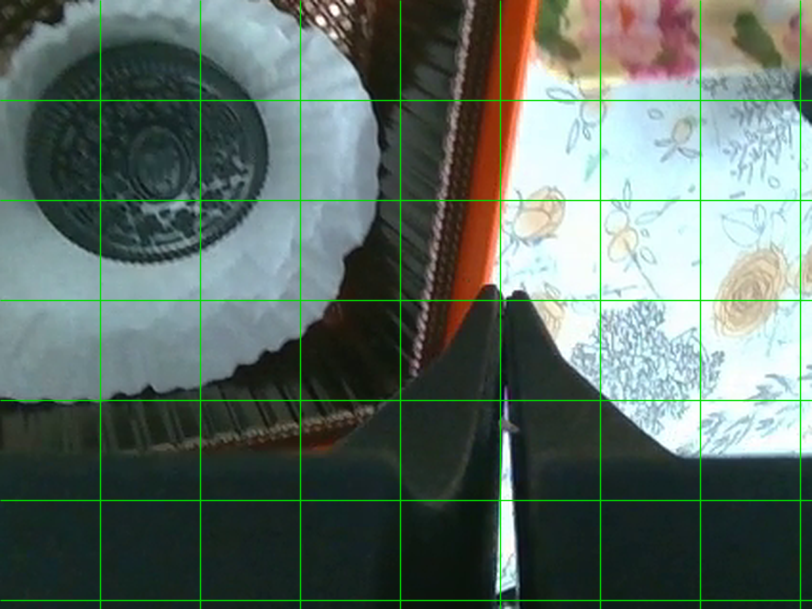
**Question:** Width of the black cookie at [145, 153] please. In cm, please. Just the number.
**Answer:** 4.5

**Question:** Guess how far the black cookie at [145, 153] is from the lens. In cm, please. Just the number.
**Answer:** 16.1

